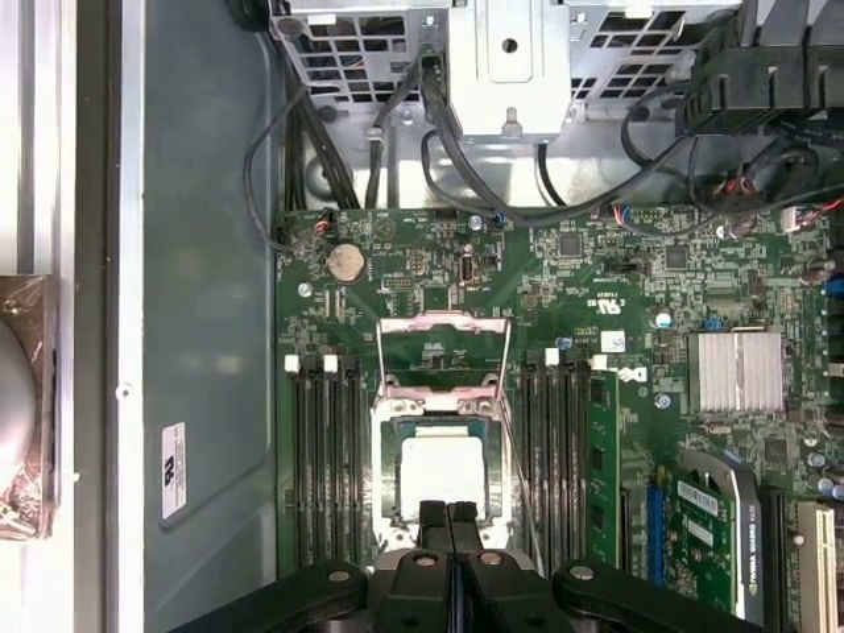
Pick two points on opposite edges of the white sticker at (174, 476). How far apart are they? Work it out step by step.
Actual size ≈ 3.1 cm
Edges: (174, 423), (174, 513)
Size in pixels = 513 - 423 = 90 px
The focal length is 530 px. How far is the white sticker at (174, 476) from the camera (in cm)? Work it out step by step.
Distance = focal length * actual size / size in pixels = 530 * 3.1 / 90 = 18.3 cm
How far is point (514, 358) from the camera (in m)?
0.285
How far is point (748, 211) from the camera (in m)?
0.280
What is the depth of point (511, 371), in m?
0.286
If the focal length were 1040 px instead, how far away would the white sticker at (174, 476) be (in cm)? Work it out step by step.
Distance = focal length * actual size / size in pixels = 1040 * 3.1 / 90 = 35.8 cm
